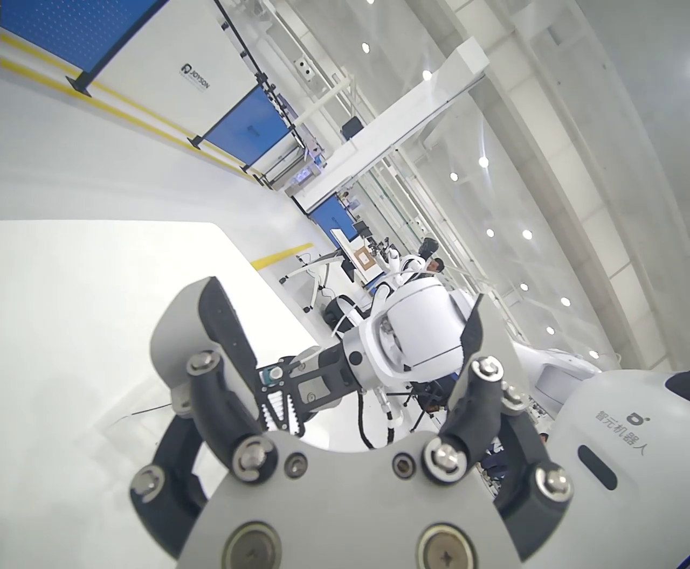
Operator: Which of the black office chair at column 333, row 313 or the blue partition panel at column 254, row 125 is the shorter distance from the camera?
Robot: black office chair
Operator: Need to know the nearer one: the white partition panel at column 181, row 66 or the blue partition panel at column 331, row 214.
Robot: white partition panel
